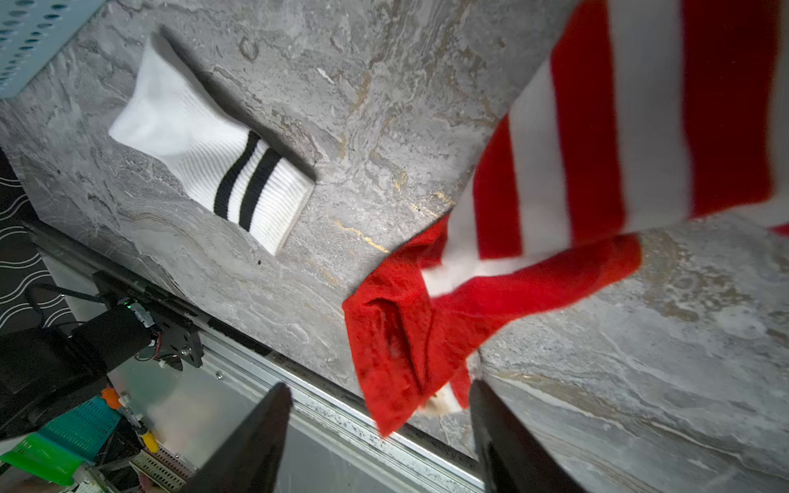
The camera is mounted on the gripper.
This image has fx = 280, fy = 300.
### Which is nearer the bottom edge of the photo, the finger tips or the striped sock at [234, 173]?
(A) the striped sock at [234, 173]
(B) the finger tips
B

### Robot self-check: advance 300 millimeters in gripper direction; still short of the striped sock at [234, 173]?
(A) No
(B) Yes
A

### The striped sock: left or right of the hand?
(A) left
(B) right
A

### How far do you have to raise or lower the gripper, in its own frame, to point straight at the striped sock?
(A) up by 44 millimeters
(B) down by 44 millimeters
A

